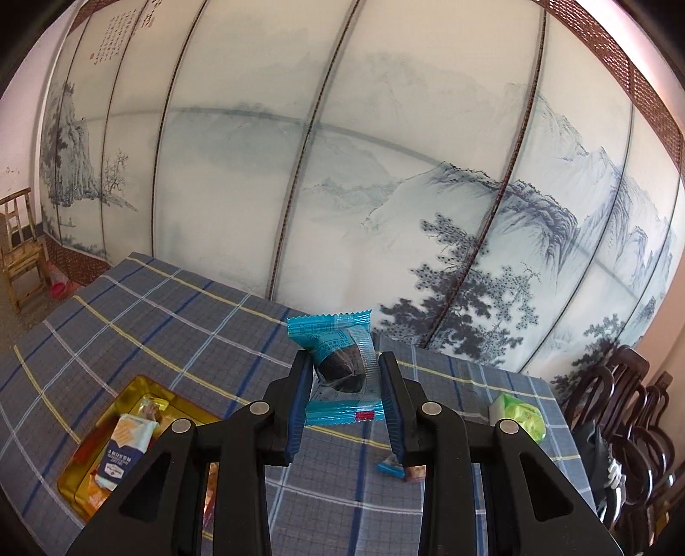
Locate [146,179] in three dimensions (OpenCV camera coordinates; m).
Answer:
(-0.672, -0.376, 0.653)

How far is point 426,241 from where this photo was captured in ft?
2.112

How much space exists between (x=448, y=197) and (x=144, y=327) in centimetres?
73.3

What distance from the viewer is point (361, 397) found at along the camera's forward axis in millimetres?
105

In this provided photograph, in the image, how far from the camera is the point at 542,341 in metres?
0.790

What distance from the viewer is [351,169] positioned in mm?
590

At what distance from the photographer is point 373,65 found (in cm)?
45.6

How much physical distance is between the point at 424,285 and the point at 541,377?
2.558ft

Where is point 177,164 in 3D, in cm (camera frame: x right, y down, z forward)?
(-50.4, -38.1, 61.9)

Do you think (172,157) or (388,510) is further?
(172,157)

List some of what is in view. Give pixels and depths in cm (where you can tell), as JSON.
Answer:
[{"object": "blue-wrapped snack", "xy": [341, 364], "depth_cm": 10.9}, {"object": "painted folding screen", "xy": [343, 171], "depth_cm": 59.6}, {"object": "red BAMI tin", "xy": [81, 483]}]

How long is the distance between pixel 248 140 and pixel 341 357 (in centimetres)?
67.5

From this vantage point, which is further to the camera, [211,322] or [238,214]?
[238,214]

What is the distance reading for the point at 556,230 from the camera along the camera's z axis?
578mm

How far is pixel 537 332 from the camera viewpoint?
76.6 centimetres

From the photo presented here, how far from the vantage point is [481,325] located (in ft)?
2.447

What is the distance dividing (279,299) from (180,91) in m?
0.747

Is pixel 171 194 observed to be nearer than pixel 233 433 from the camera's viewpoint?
No
